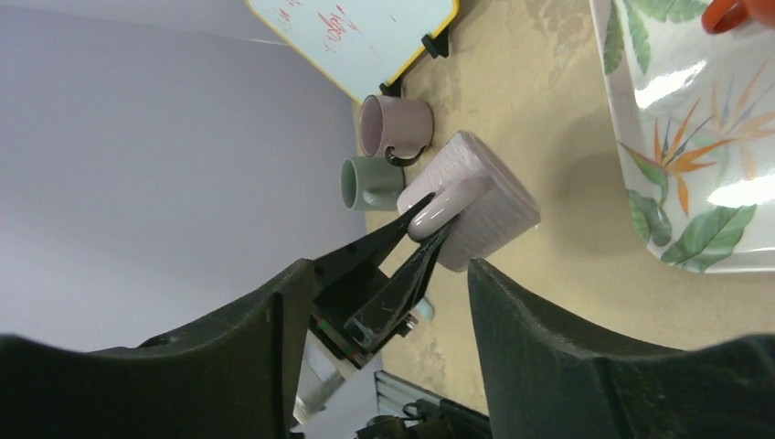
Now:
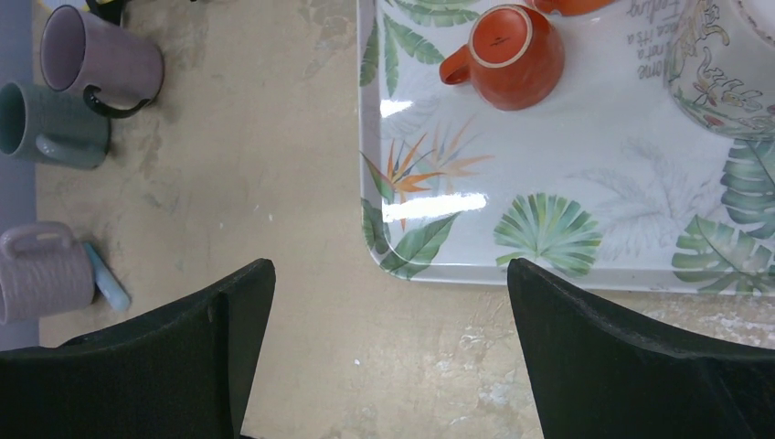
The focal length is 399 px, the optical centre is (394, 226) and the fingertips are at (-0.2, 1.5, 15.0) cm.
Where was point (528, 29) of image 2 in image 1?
out of view
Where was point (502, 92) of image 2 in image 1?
out of view
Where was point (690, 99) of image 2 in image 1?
out of view
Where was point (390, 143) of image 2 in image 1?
[653, 123]
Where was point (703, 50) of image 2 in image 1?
out of view
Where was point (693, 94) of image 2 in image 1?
out of view
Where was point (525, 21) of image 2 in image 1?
out of view
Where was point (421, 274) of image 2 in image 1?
[721, 264]
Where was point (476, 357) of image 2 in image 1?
out of view
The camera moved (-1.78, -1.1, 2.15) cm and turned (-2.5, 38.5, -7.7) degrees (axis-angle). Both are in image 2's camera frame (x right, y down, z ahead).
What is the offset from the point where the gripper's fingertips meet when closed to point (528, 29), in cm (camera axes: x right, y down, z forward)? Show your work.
Same point in image 1: out of view, so can't triangulate
Depth ~ 23.0 cm
Right of the camera ~ 7.8 cm
Down from the camera ~ -11.5 cm
From the fingertips = (right, down, depth) - fingertips = (7.8, -11.5, 23.0) - (-0.2, 1.5, 15.0) = (8.0, -13.0, 8.0) cm
Between the fingers? no
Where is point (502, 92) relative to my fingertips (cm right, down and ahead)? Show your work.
Same point in image 1: out of view, so can't triangulate
Depth ~ 26.1 cm
Right of the camera = (x - centre x) * depth / focal length = (502 - 394) * 26.1 / 399 = 7.1 cm
Down from the camera = (y - centre y) * depth / focal length = (92 - 226) * 26.1 / 399 = -8.8 cm
From the fingertips = (right, down, depth) - fingertips = (7.1, -8.8, 26.1) - (-0.2, 1.5, 15.0) = (7.3, -10.3, 11.1) cm
Between the fingers? no
